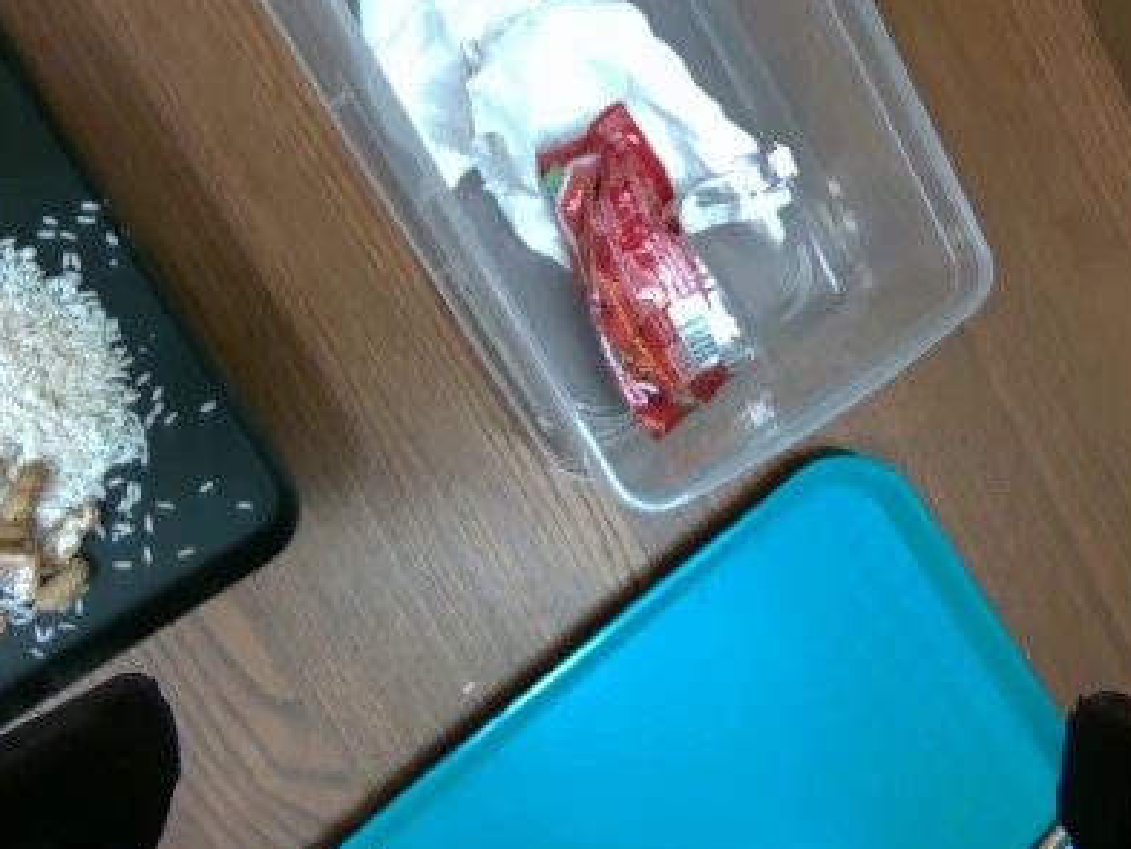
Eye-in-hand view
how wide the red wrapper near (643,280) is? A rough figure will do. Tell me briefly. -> The physical width of the red wrapper near (643,280) comes out to 5 centimeters.
